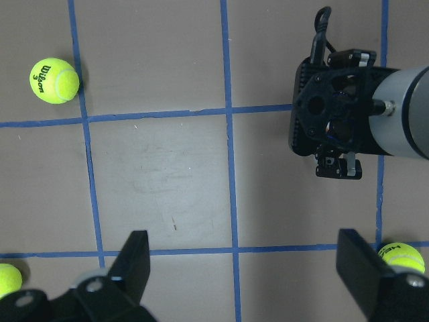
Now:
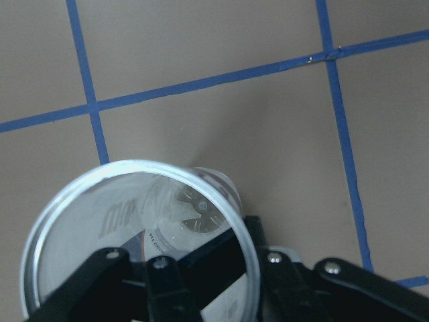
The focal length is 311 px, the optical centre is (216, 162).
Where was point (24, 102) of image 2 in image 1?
out of view
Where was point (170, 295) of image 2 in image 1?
on the gripper
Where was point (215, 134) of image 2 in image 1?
out of view
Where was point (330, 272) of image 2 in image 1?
on the gripper
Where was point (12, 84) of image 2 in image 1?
out of view
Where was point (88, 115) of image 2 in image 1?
out of view
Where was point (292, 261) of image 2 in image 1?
on the gripper
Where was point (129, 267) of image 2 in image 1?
on the gripper
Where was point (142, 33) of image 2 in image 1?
out of view
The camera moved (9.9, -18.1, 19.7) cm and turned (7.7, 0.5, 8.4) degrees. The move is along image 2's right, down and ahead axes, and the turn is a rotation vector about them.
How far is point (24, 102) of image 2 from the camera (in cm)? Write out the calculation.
Match in image 1: out of view, so can't triangulate
Depth by eye ≈ 32.5 cm
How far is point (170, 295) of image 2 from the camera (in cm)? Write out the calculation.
Match in image 1: it moves with the camera, so can't triangulate
Depth by eye ≈ 8.9 cm
